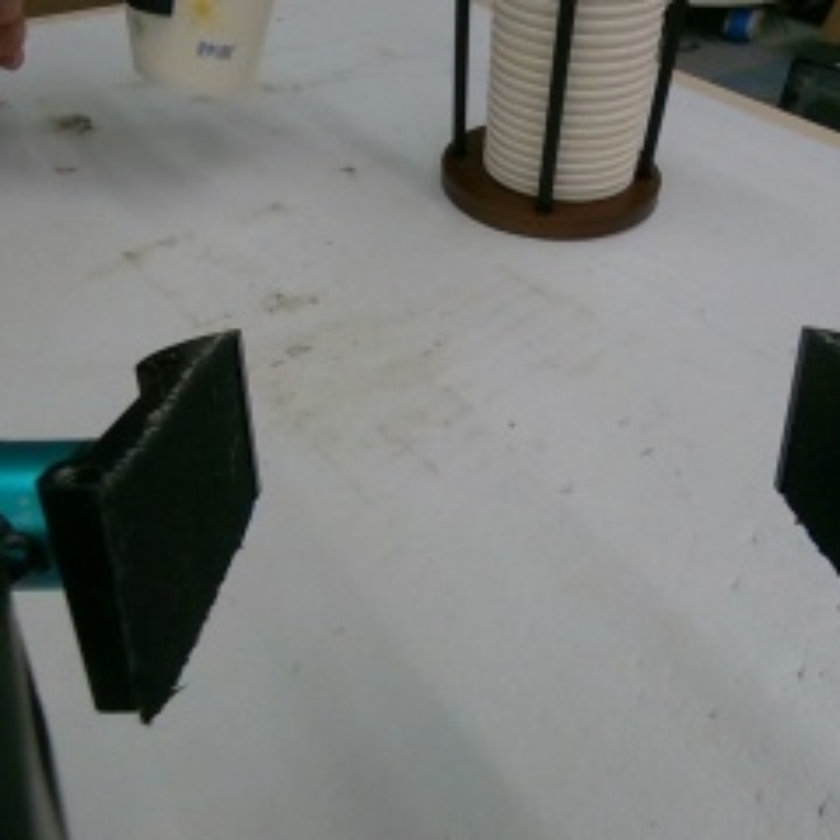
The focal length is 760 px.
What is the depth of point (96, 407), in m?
0.250
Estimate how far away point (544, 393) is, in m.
0.265
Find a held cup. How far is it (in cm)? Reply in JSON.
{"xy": [197, 40], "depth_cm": 31.7}
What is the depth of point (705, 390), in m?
0.270
